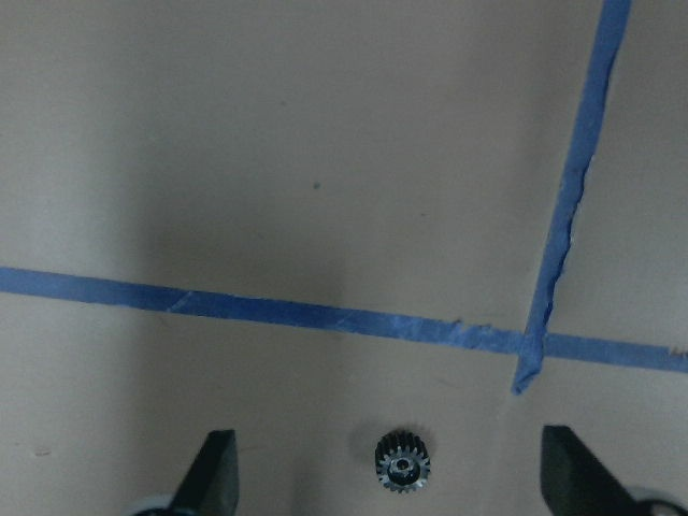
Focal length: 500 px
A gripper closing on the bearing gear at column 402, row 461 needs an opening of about 21 millimetres.
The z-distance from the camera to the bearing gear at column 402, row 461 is 202 millimetres.
